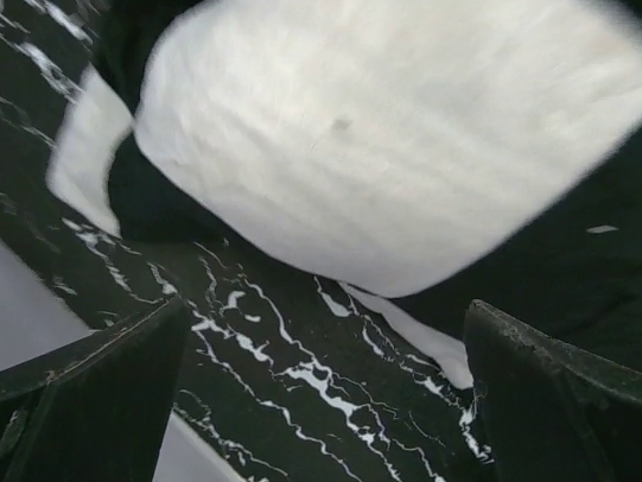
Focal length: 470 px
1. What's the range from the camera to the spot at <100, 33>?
Somewhere near 0.346 metres.
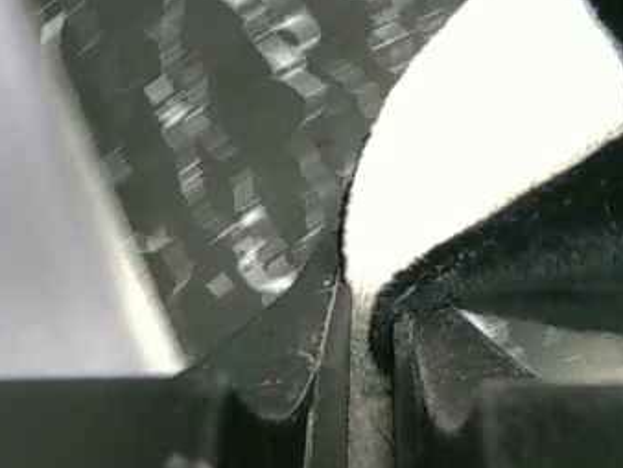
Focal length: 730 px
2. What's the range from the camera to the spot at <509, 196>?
Somewhere near 0.108 metres.
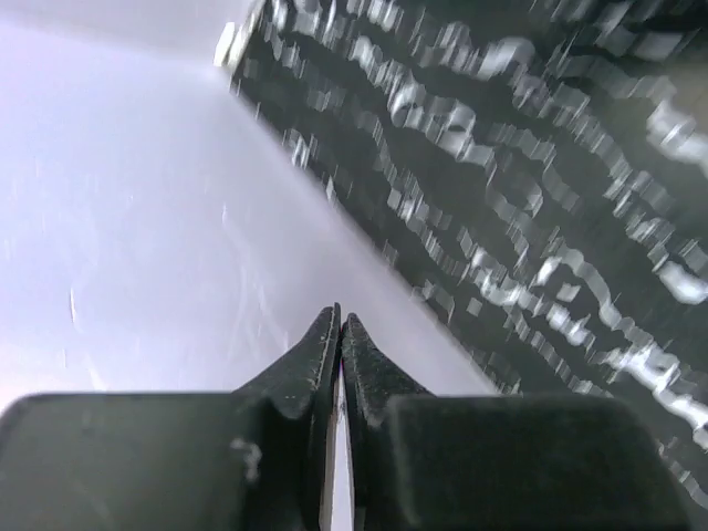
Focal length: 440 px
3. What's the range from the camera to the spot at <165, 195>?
Somewhere near 0.318 metres.
